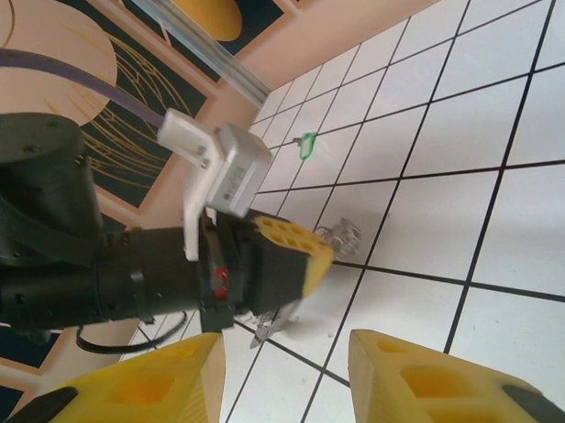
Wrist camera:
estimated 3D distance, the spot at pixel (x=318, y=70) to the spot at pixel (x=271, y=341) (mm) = 529
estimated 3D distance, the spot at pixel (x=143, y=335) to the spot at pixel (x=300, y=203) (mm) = 413
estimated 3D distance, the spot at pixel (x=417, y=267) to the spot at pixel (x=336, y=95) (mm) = 375
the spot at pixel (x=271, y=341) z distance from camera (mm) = 385
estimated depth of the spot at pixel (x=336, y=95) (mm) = 589
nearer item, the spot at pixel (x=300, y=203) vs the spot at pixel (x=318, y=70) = spot at pixel (x=300, y=203)
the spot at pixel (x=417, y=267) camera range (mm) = 298
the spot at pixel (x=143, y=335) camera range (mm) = 669
